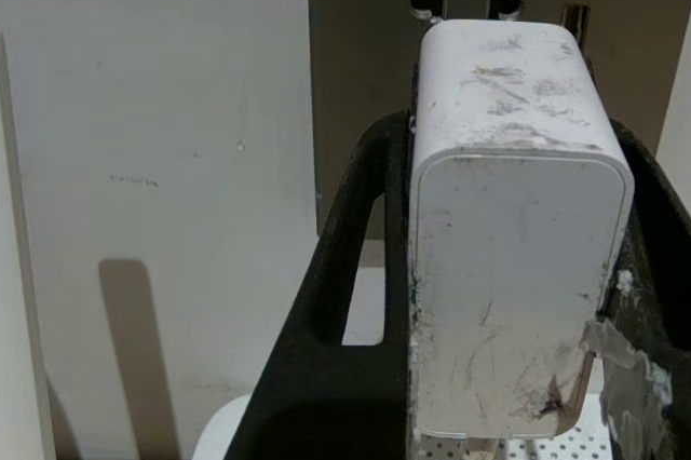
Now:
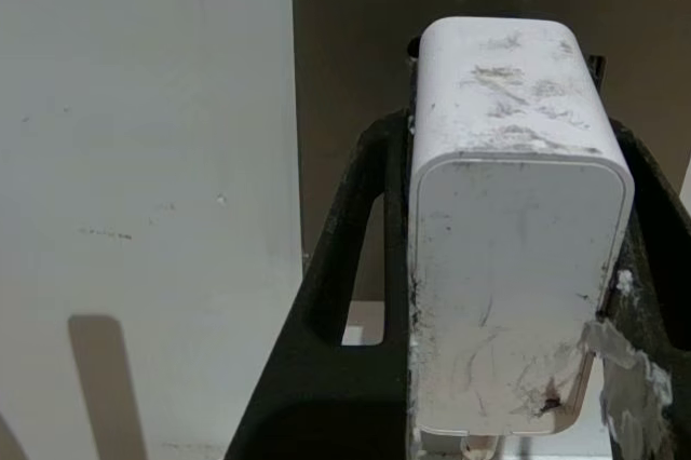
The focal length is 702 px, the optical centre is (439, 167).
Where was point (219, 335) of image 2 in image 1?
[238, 277]
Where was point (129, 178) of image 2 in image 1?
[156, 128]
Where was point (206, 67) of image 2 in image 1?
[227, 22]
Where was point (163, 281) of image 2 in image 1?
[187, 226]
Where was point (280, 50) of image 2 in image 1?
[294, 5]
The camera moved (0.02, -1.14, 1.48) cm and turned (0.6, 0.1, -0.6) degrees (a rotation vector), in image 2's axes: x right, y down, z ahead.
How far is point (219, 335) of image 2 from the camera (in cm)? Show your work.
Same point in image 1: (238, 277)
Lens distortion: small
With the camera's turn undone = (238, 277) rotated by (-0.6, -0.1, 0.6) degrees = (235, 282)
Parallax in y = 282 - 335 = -53 px
Pixels from centre = 282 - 167 = 115 px
Depth = (focal length * move down - pixels from centre * move ahead) / parallax = (702 * (-1.14) - 115 * 1.48) / (-53) = (-800.28 - 170.2) / (-53) = -970.48 / (-53) = 18.3 cm
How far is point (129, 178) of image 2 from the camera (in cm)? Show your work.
Same point in image 1: (156, 128)
Lens distortion: small
With the camera's turn undone = (156, 128) rotated by (-0.6, -0.1, 0.6) degrees = (155, 132)
Parallax in y = 132 - 178 = -46 px
Pixels from centre = 132 - 167 = -35 px
Depth = (focal length * move down - pixels from centre * move ahead) / parallax = (702 * (-1.14) - (-35) * 1.48) / (-46) = (-800.28 - (-51.8)) / (-46) = -748.48 / (-46) = 16.3 cm
